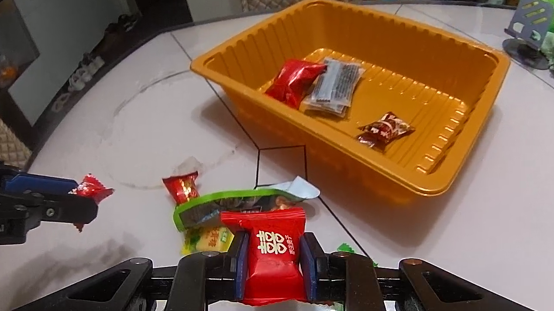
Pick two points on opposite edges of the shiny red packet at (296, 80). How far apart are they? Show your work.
Real size ≈ 3.6 cm
Edge pixels: (281, 69), (308, 88)
Apparent size = √((308 - 281)² + (88 - 69)²) = 33 px
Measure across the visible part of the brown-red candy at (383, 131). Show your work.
Real size ≈ 2.5 cm
Edge pixels: (376, 120), (391, 143)
Apparent size = √((391 - 376)² + (143 - 120)²) = 27 px
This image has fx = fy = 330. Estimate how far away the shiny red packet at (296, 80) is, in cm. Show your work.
Distance from the camera = focal length · real size / apparent size = 330 · 3.6 / 33 = 36.0 cm
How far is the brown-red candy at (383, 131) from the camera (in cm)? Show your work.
Distance from the camera = focal length · real size / apparent size = 330 · 2.5 / 27 = 30.6 cm
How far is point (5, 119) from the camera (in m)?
1.549
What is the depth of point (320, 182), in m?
0.286
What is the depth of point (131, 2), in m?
2.710
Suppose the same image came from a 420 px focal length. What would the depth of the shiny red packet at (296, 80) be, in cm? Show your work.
Distance from the camera = focal length · real size / apparent size = 420 · 3.6 / 33 = 45.8 cm
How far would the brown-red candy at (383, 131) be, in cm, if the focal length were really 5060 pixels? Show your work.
Distance from the camera = focal length · real size / apparent size = 5060 · 2.5 / 27 = 468.5 cm
